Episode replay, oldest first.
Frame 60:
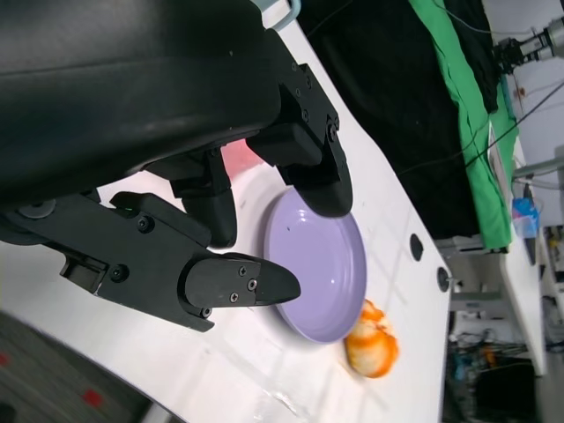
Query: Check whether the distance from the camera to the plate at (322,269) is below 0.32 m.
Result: no
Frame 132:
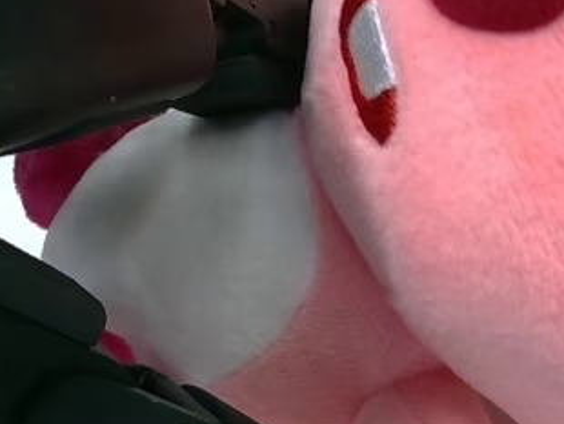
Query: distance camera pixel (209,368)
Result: That's 0.115 m.
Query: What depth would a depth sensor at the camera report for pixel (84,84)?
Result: Roughly 0.076 m.
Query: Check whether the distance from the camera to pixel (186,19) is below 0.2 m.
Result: yes
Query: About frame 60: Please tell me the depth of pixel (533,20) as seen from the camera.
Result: About 1.512 m.
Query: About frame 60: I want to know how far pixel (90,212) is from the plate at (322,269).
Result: About 0.407 m, straight-line.
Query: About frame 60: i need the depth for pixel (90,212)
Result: The camera is 0.076 m from pixel (90,212).
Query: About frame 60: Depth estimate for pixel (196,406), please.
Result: 0.299 m, roughly.
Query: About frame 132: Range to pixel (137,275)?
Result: 0.120 m or so.
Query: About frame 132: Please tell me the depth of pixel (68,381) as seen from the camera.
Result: 0.087 m or so.
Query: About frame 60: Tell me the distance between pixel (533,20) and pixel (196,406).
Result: Around 1.955 m, point to point.
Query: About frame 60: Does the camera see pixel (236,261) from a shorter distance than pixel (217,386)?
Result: yes
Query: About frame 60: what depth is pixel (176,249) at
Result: 0.095 m or so.
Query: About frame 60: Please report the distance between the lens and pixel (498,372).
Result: Maybe 2.365 m.
